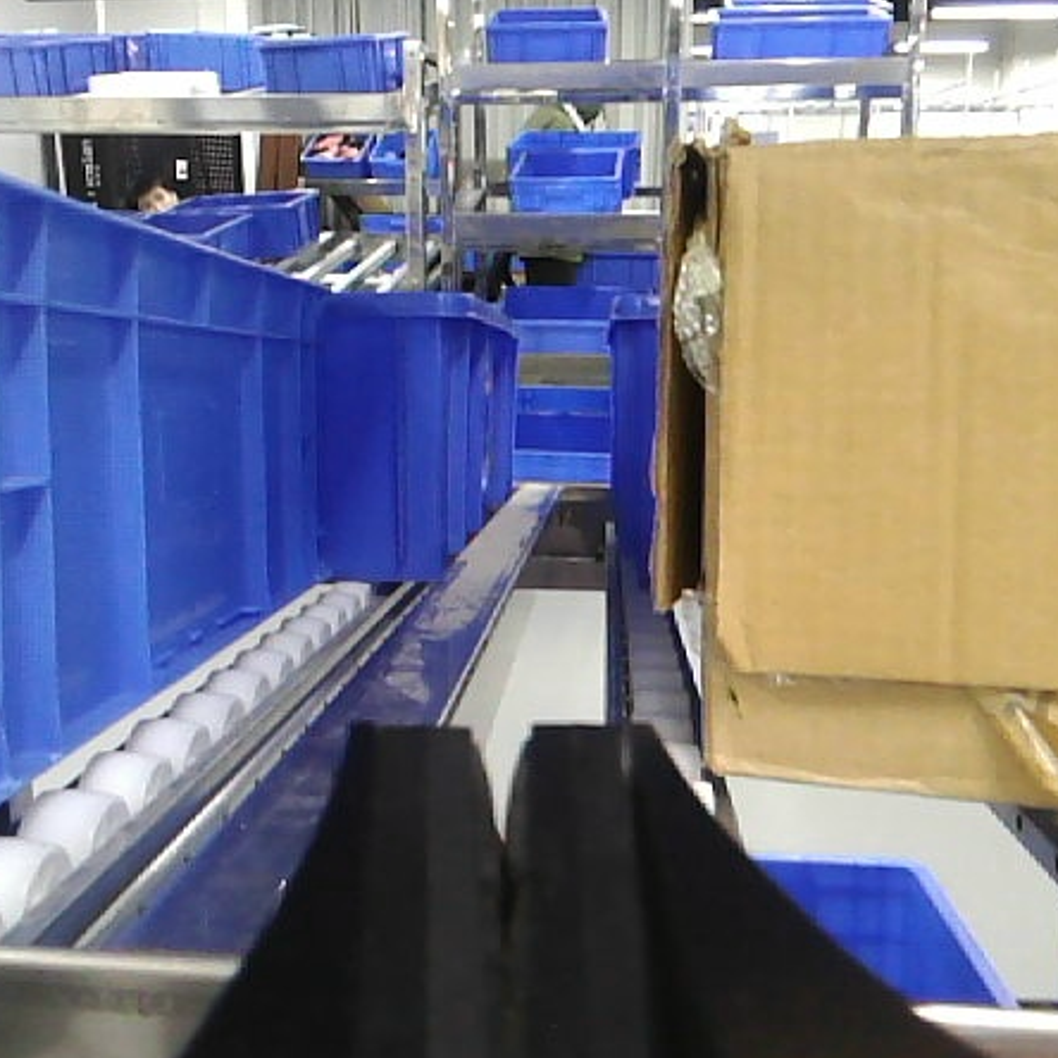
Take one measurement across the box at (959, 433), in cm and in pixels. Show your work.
Real size ≈ 18.8 cm
Edges: (959, 141), (959, 794)
Apparent size = 794 - 141 = 653 px
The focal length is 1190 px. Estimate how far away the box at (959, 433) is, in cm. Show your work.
Distance from the camera = focal length * real size / apparent size = 1190 * 18.8 / 653 = 34.3 cm
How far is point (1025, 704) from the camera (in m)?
0.342
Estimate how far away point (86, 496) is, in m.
0.371
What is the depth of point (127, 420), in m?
0.390
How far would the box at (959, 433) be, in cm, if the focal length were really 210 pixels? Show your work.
Distance from the camera = focal length * real size / apparent size = 210 * 18.8 / 653 = 6.0 cm
